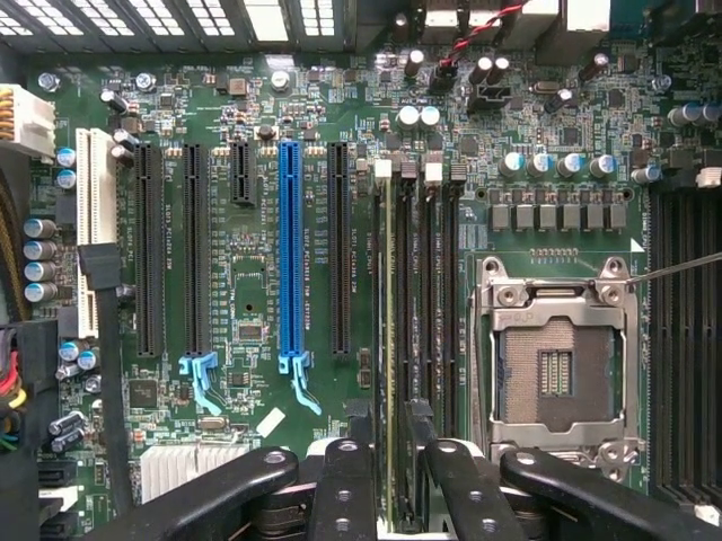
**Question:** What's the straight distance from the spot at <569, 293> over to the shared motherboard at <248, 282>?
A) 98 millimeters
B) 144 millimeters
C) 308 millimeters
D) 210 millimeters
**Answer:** B)

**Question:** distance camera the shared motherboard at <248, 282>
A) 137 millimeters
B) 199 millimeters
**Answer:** B)

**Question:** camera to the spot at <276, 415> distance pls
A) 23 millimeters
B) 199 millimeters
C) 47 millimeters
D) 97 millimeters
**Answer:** B)

